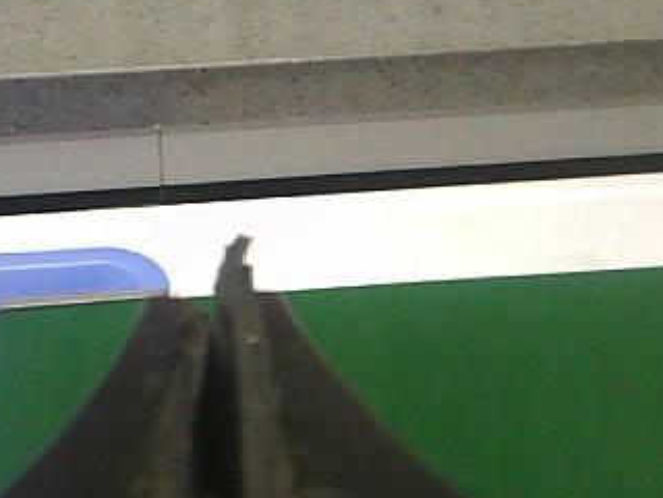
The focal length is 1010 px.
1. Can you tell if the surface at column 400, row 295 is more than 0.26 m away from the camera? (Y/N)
Y
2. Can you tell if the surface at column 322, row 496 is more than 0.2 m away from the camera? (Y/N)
N
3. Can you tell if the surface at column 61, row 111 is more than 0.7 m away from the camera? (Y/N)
N
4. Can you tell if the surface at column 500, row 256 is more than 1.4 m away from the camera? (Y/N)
N
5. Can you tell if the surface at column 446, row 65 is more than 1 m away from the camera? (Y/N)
N
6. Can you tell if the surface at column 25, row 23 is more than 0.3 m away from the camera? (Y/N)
Y
